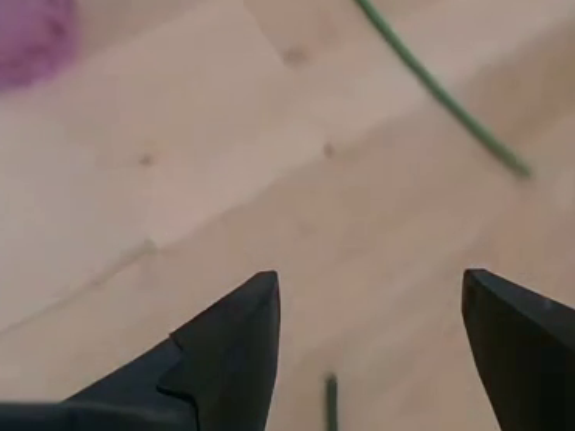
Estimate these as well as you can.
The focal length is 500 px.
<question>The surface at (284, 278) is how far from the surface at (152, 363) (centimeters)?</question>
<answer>16.3 centimetres</answer>
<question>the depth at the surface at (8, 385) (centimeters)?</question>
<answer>20.1 centimetres</answer>
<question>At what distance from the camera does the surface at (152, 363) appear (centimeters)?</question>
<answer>6.7 centimetres</answer>
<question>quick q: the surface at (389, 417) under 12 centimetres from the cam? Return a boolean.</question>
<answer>false</answer>
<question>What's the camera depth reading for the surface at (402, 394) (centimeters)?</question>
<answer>22.9 centimetres</answer>
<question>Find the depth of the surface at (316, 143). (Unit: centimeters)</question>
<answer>24.6 centimetres</answer>
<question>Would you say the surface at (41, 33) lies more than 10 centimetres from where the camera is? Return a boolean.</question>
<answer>true</answer>
